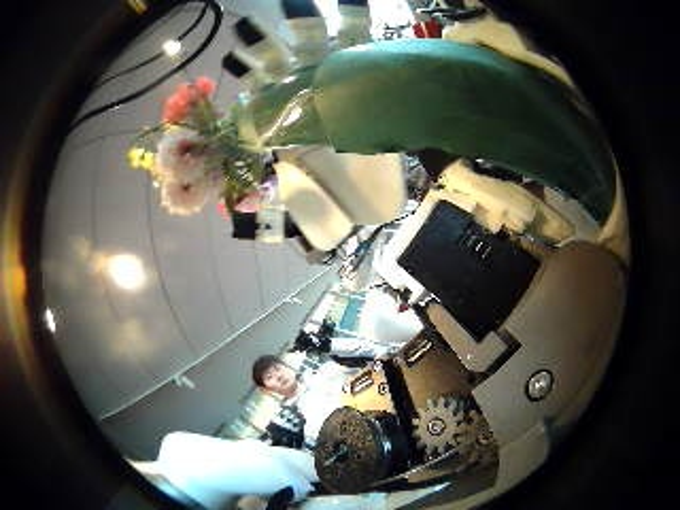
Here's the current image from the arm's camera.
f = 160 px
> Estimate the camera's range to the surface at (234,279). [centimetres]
The range from the camera to the surface at (234,279) is 173.1 centimetres.
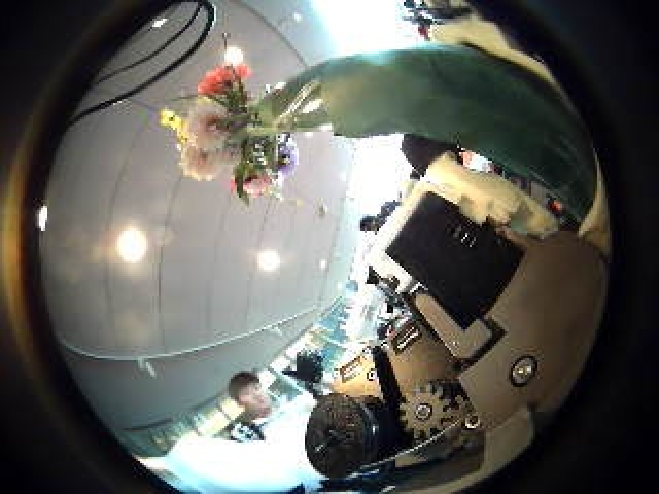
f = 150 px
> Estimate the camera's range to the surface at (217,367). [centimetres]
The range from the camera to the surface at (217,367) is 158.0 centimetres.
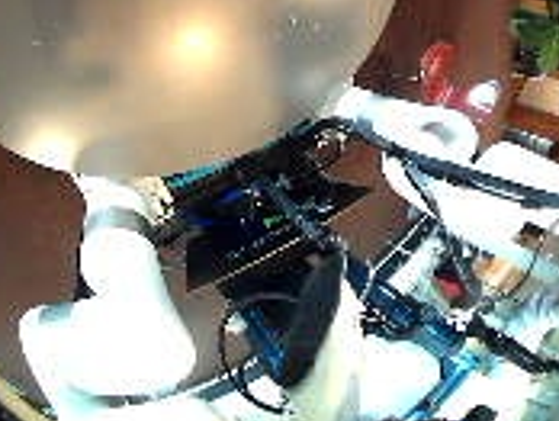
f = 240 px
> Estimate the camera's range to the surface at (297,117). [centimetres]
The range from the camera to the surface at (297,117) is 39.4 centimetres.
